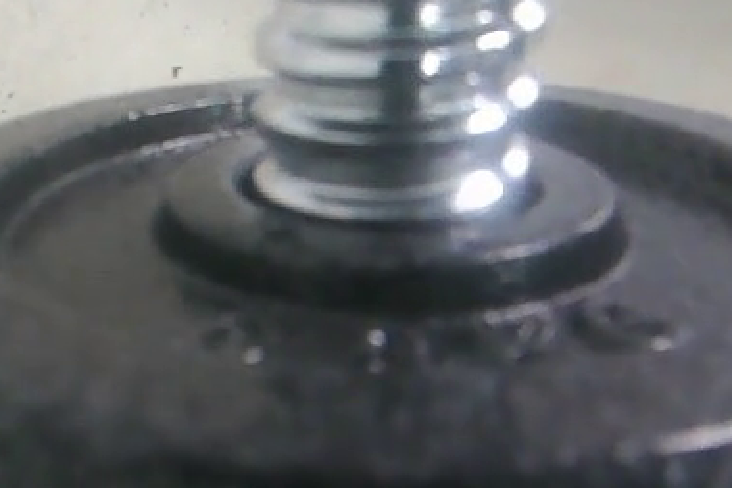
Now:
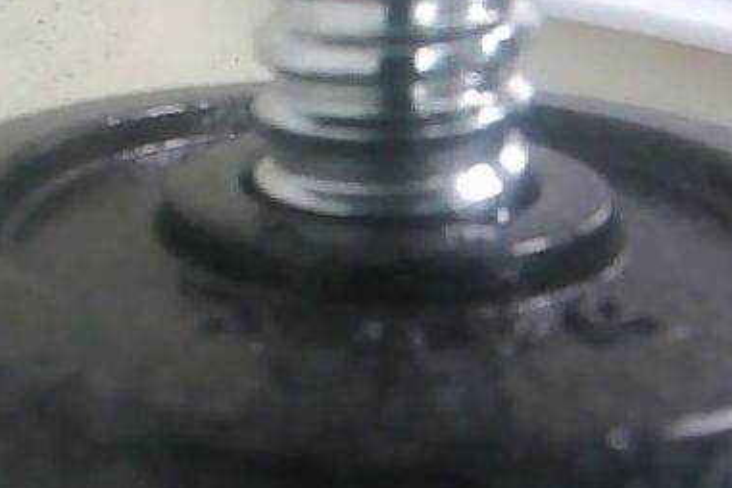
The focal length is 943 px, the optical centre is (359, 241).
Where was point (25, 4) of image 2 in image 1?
out of view
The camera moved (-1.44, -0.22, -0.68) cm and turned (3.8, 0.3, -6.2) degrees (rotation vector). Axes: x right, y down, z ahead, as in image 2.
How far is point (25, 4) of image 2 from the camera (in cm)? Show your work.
Match in image 1: out of view, so can't triangulate
Depth ≈ 30.6 cm
